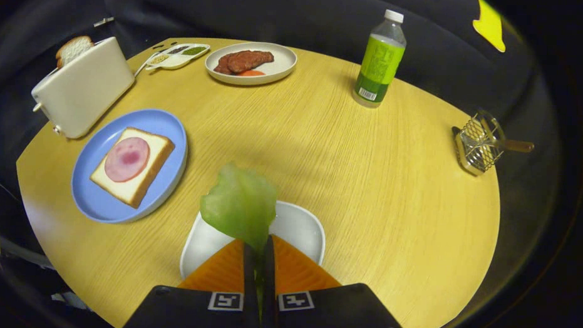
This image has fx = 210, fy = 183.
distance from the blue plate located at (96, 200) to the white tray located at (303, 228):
28.2 centimetres
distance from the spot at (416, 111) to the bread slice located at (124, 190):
54.6 centimetres
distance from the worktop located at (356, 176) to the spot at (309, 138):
9.3 centimetres
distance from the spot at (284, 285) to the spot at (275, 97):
33.6 centimetres
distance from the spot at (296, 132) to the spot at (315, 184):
9.9 centimetres
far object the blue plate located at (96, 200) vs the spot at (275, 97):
the spot at (275, 97)
